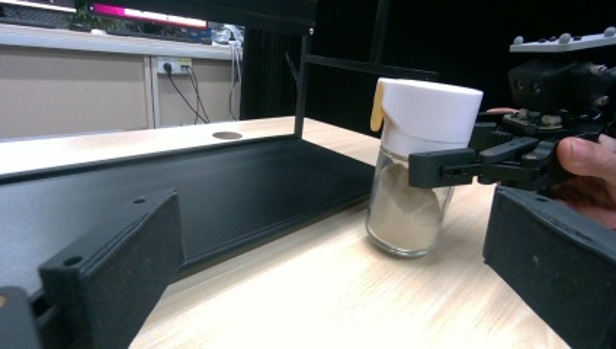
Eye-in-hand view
<question>What's the camera's distance to the jar located at column 403, row 214? A rough figure will do. Tell me briefly.</question>
<answer>I'd estimate 0.23m.</answer>
<question>Find the difference in distance from the camera, the spot at pixel column 106, row 127 versus the spot at pixel column 452, row 119. A rough figure will do. Tell me briefly.</question>
<answer>The spot at pixel column 106, row 127 sits 1.25m further back.</answer>
<question>the depth at the spot at pixel column 522, row 322? A rough figure will do. Tell me briefly.</question>
<answer>0.21m.</answer>
<question>Estimate the camera's range to the spot at pixel column 557, row 291. A rough figure will do. Tell me briefly.</question>
<answer>0.07m from the camera.</answer>
<question>What's the distance from my viewpoint to the spot at pixel column 130, row 332? A rough figure will do. Tell me briefly.</question>
<answer>It's roughly 0.07m from the lens.</answer>
<question>Depth to the spot at pixel column 148, row 51, please. A rough figure will do. Tell me briefly.</question>
<answer>That's 1.45m.</answer>
